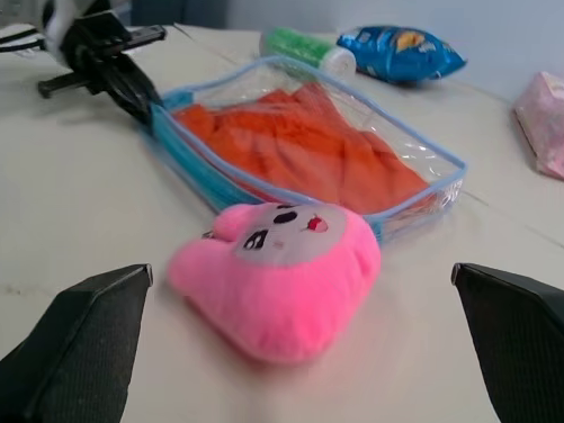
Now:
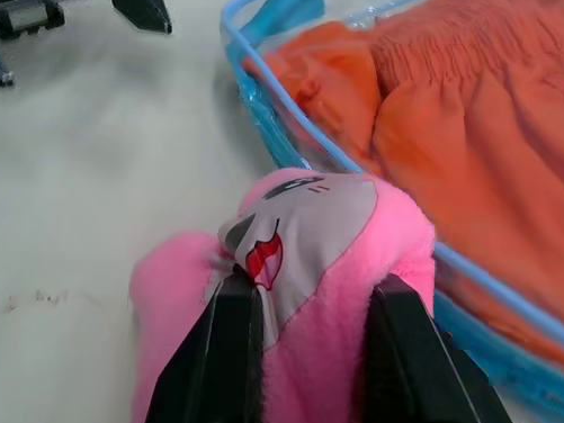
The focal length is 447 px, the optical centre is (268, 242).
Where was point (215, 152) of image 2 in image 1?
[158, 228]
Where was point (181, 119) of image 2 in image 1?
[133, 202]
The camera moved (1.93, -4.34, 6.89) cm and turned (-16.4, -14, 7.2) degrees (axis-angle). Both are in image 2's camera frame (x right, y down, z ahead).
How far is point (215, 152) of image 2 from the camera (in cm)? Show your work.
Match in image 1: (158, 228)
Lens distortion: small
Without the rotation = (158, 228) rotated by (16.4, 14, -7.2) degrees = (258, 105)
Disparity in y = 105 - 152 = -47 px
Pixels from centre = 105 - 242 = -137 px
Depth = (focal length * move down - pixels from centre * move ahead) / disparity = (447 * (-4.34) - (-137) * 6.89) / (-47) = (-1939.98 - (-943.93)) / (-47) = -996.05 / (-47) = 21.2 cm
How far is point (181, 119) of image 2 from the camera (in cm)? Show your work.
Match in image 1: (133, 202)
Lens distortion: small
Without the rotation = (133, 202) rotated by (16.4, 14, -7.2) degrees = (230, 82)
Disparity in x = 230 - 181 = 49 px
Pixels from centre = 230 - 268 = -38 px
Depth = (focal length * move right - pixels from centre * move ahead) / disparity = (447 * 1.93 - (-38) * 6.89) / 49 = (862.71 - (-261.82)) / 49 = 1124.53 / 49 = 22.9 cm
